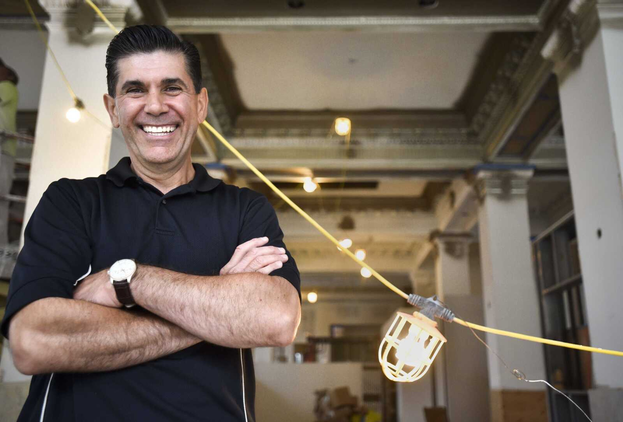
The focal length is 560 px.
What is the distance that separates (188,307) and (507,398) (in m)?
6.24

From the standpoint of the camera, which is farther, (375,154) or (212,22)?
(375,154)

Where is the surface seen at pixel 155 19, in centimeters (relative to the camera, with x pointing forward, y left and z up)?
(452, 127, 155)

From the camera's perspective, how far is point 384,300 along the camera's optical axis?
18.2 meters

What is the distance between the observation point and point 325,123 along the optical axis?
7.32m

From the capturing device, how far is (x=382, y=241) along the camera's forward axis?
11.4 metres

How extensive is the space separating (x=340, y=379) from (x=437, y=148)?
3.46 meters

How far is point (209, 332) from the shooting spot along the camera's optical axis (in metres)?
1.05

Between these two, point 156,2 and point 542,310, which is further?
point 542,310

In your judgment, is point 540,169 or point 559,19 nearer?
point 559,19

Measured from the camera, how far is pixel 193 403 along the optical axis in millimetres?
1014

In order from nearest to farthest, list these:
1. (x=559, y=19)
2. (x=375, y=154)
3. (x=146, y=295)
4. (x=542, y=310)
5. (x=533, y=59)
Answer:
(x=146, y=295) < (x=559, y=19) < (x=533, y=59) < (x=542, y=310) < (x=375, y=154)

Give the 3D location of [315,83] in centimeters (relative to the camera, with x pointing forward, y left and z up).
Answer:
(654, -5, 149)

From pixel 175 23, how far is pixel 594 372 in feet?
13.8

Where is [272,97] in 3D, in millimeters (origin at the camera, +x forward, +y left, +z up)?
(6902, 482, 1409)

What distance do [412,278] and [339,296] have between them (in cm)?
507

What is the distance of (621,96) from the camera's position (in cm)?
365

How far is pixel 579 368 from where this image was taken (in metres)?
5.43

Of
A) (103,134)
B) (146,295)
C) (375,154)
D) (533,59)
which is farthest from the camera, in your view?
(375,154)

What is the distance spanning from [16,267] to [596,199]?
12.4 feet

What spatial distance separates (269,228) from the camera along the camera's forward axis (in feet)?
4.17

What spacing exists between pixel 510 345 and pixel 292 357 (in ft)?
17.8

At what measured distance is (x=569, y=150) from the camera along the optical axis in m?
4.34
